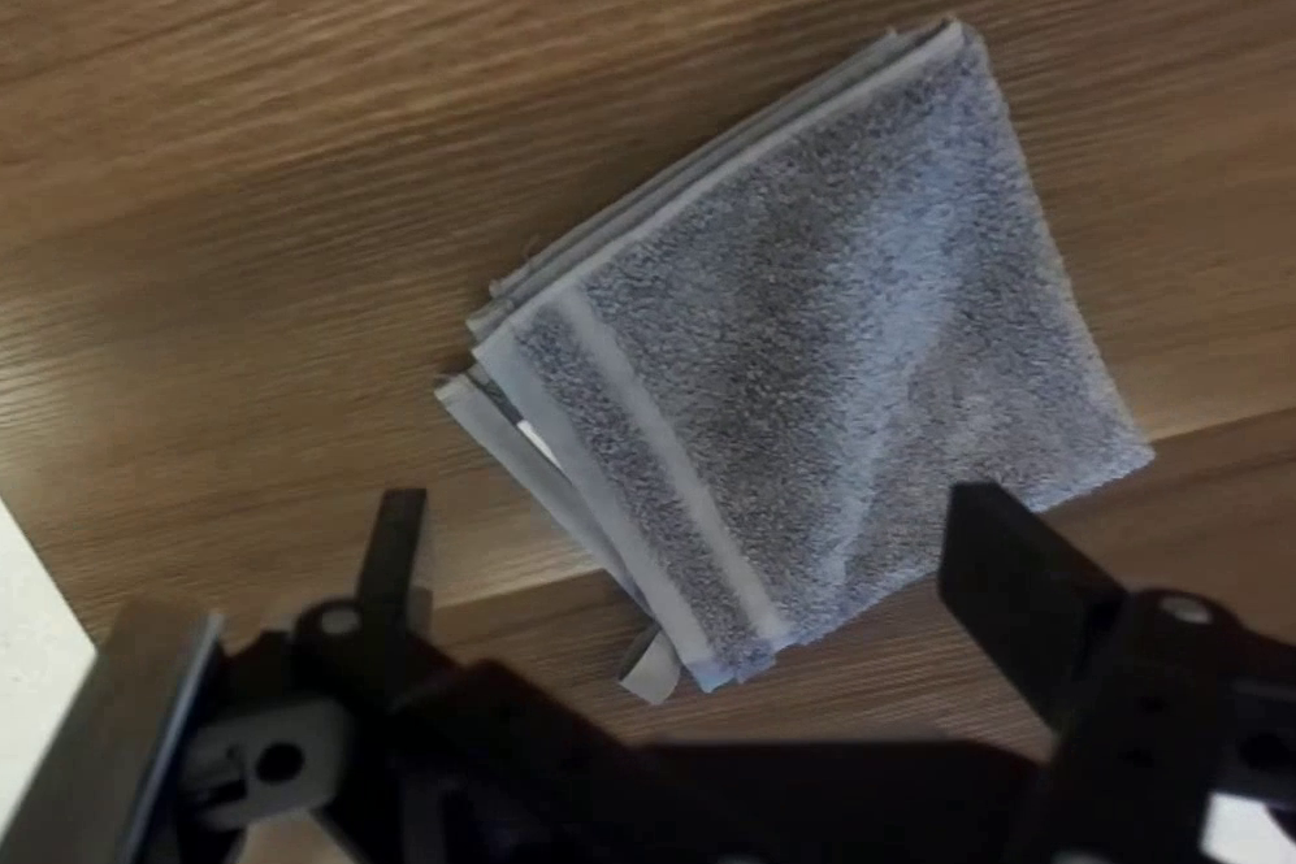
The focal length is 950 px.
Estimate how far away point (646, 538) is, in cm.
34.7
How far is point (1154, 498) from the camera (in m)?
0.36
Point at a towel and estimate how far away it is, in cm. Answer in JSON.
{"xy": [803, 339], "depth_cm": 31.9}
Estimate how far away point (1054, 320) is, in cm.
31.5
